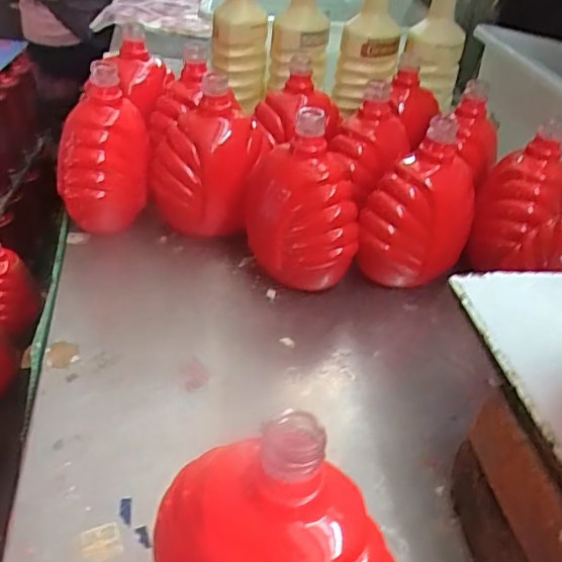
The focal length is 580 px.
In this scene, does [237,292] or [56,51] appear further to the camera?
[56,51]

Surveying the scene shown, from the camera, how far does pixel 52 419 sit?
0.439 meters

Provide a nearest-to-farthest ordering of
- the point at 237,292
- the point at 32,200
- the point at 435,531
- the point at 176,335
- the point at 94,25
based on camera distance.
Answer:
the point at 435,531
the point at 176,335
the point at 237,292
the point at 94,25
the point at 32,200

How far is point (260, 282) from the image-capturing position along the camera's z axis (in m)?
0.598

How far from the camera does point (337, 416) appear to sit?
46.4 centimetres

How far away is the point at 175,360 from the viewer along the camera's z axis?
0.500 metres

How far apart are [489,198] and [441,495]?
12.29 inches

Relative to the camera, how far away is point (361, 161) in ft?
2.043

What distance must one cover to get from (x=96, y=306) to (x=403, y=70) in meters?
0.452

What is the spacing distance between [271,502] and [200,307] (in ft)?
1.102

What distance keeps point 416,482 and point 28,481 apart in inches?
10.63

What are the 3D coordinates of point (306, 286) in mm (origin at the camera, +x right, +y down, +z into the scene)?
(26, 6, 581)

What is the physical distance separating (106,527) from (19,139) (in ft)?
3.945

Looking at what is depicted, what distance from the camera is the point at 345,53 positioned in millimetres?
753

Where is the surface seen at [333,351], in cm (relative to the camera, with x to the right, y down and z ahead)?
(4.7, 6.3, 52.2)

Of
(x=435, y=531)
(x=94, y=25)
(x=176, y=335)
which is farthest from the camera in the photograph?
(x=94, y=25)

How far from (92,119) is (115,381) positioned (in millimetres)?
270

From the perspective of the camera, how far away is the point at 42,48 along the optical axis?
59.43 inches

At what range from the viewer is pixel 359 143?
0.616 m

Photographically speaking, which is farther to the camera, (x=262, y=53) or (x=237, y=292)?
(x=262, y=53)

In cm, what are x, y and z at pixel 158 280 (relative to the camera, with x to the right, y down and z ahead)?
(-12.7, -0.1, 59.8)

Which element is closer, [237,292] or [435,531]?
[435,531]

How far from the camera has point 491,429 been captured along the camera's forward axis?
0.347 metres
